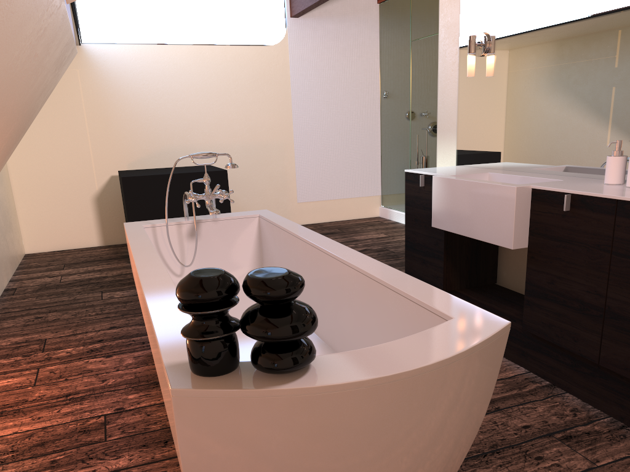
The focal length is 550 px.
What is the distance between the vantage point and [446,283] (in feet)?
9.84

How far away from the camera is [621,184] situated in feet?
7.11

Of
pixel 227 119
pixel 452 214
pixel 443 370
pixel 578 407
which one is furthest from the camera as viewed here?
pixel 227 119

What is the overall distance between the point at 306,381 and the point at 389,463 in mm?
323

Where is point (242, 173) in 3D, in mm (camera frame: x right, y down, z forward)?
(-782, -918, 5894)

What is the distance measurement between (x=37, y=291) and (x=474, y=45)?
341 centimetres

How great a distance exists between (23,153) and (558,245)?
481 cm

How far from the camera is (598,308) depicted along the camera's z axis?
2032 mm

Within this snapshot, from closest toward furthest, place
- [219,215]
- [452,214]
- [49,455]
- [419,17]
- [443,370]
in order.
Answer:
[443,370] < [49,455] < [452,214] < [219,215] < [419,17]

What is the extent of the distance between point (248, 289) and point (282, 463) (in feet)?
1.26

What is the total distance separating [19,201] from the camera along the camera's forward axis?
5.19 metres

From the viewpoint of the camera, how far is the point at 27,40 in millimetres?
1649

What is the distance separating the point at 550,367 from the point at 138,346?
6.73 ft

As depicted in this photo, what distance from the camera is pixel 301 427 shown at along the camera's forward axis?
1.08 meters

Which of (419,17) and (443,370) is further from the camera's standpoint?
(419,17)

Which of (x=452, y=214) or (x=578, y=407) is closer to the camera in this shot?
(x=578, y=407)

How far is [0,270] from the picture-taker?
4.11 meters

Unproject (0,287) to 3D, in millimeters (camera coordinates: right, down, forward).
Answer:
(-2316, 223, 4020)

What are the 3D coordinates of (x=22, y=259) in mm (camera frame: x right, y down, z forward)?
(-2728, 18, 5084)

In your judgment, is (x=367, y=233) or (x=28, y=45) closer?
(x=28, y=45)

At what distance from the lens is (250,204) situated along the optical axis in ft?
19.7

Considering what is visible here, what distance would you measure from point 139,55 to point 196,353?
16.3 ft

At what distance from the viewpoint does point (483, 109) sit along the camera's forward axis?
303 centimetres
